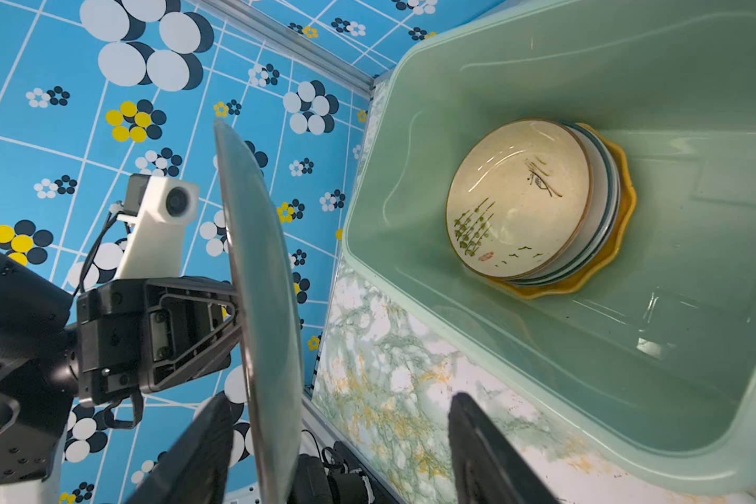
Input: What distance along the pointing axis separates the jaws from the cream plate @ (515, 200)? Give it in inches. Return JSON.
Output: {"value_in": 12.4}
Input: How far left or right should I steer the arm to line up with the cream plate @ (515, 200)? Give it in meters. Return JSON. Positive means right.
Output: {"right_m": 0.215}
